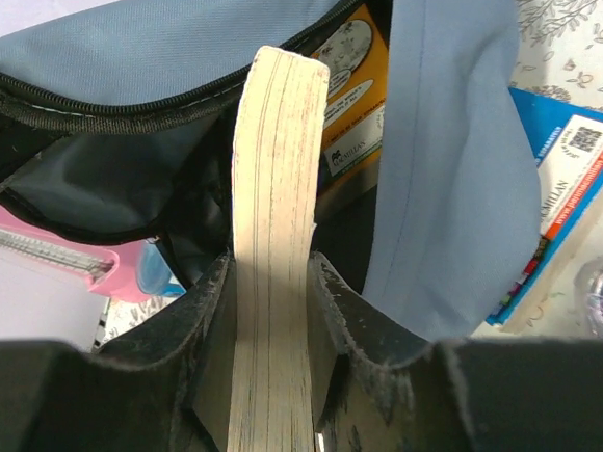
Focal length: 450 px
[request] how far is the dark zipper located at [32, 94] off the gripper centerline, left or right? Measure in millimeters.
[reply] 100 to the left
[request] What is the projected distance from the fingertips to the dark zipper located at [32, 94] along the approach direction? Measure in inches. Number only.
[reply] 2.9
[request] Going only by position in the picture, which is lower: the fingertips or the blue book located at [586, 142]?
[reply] the fingertips
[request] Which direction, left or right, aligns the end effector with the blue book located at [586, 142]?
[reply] right
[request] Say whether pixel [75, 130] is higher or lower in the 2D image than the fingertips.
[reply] higher
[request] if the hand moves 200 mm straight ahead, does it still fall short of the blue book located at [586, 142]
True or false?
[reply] false
